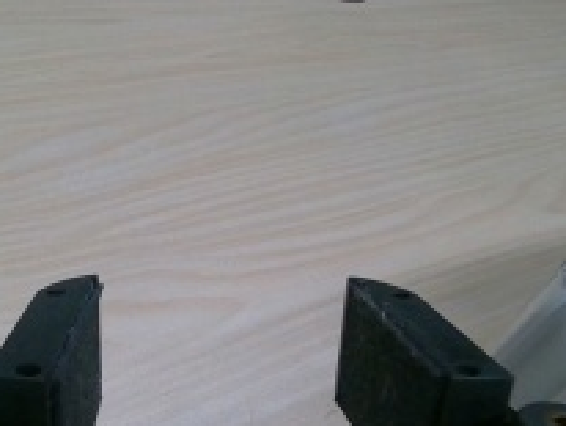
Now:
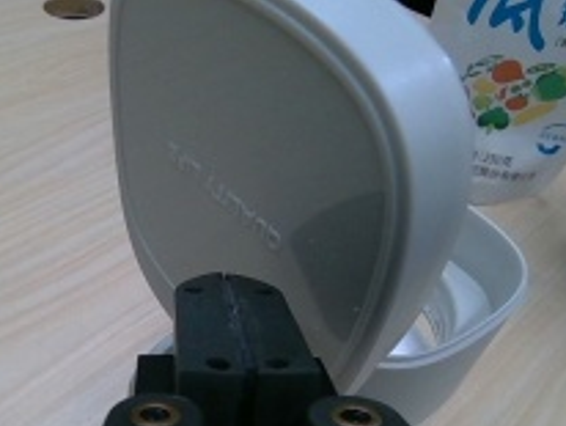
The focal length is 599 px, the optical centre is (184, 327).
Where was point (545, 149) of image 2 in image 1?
out of view
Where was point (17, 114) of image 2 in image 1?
[293, 71]
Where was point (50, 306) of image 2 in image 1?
[327, 250]
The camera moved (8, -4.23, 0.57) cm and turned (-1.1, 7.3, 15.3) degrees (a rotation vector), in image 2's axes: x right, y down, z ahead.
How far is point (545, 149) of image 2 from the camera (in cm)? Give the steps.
In image 1: out of view, so can't triangulate
Estimated depth: about 32.2 cm
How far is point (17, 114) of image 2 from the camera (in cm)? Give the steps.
In image 1: (293, 71)
Lens distortion: small
With the camera's turn undone = (293, 71) rotated by (1.1, -7.3, -15.3) degrees = (144, 50)
Shift in x = 144 - 17 = 127 px
Pixels from centre = 144 - 184 = -40 px
Depth = (focal length * move right - pixels from centre * move ahead) / shift = (599 * 8 - (-40) * 0.57) / 127 = (4792 - (-22.8)) / 127 = 4814.8 / 127 = 37.9 cm
